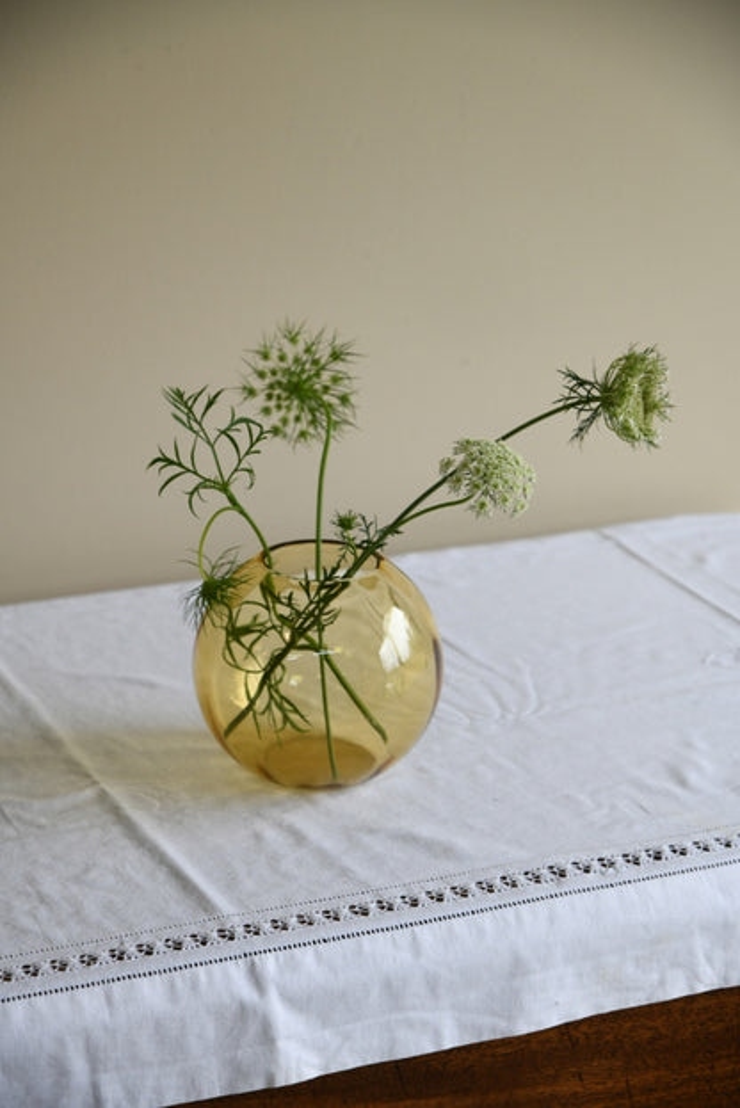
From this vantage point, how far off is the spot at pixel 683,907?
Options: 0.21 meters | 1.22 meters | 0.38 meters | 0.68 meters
1.22 meters
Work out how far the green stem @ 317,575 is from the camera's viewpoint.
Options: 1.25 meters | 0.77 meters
1.25 meters
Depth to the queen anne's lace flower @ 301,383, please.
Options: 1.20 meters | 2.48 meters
1.20 meters
